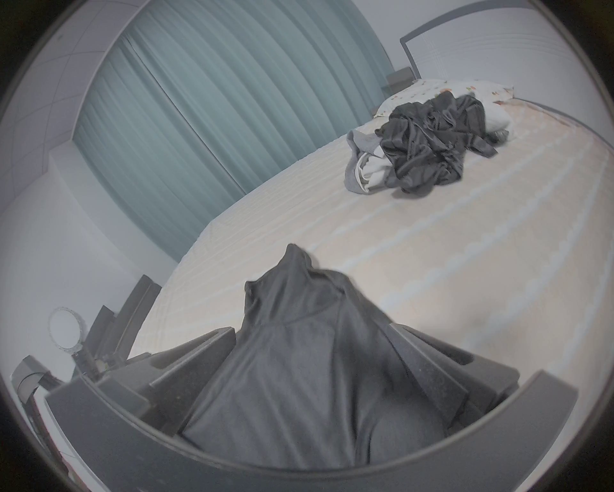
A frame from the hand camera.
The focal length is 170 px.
Prompt: Of the spot at [271, 108] and the spot at [232, 147], which lies nearer to the camera?
[A] the spot at [232, 147] [B] the spot at [271, 108]
Response: B

Prompt: For the spot at [385, 307] and the spot at [183, 313], which is farther from the camera?
[A] the spot at [183, 313] [B] the spot at [385, 307]
Response: A

Prompt: Which sits further from the lens, the spot at [160, 314] or the spot at [250, 154]?
[A] the spot at [250, 154] [B] the spot at [160, 314]
Response: A

Prompt: Checking: how far is the spot at [250, 154] from the spot at [385, 307]?
[A] 42.8 cm [B] 156.0 cm [C] 81.7 cm [D] 298.1 cm
Response: B

Prompt: The spot at [205, 253] — depth?
[A] 71.2 cm [B] 44.9 cm [C] 28.3 cm
Response: A

Prompt: How far apart, point to point, are the spot at [160, 314] and the spot at [232, 147]?
[A] 136.7 cm [B] 212.5 cm
Response: A

Prompt: How far is the spot at [205, 253] located from the spot at [183, 313]?
[A] 21.6 cm [B] 8.1 cm [C] 13.2 cm [D] 35.4 cm
Response: D

